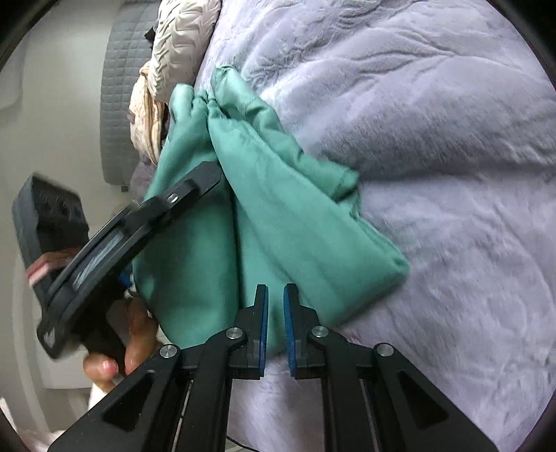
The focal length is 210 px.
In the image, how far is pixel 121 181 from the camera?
147.7 cm

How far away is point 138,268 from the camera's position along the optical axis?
0.125m

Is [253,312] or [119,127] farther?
[119,127]

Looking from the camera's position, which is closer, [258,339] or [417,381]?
[417,381]

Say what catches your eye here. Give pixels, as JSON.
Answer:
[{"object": "lilac blanket", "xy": [434, 155]}]

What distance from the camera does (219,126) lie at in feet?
0.452

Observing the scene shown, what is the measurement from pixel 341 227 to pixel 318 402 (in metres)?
0.111

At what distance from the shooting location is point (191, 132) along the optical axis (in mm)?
137

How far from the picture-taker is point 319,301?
9.9cm

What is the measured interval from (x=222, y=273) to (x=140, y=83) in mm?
897

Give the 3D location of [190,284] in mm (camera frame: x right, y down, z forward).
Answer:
(-57, 31, 128)

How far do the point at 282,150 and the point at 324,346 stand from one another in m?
0.106

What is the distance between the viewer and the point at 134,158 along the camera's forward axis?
4.405ft

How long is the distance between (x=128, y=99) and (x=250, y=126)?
1.555 m

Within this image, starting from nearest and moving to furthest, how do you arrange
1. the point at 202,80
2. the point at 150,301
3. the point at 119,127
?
the point at 150,301, the point at 202,80, the point at 119,127

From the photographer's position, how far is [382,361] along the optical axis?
0.057 meters

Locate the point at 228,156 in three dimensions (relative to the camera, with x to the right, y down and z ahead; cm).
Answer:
(-3.2, -5.2, 12.9)

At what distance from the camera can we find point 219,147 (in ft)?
0.436
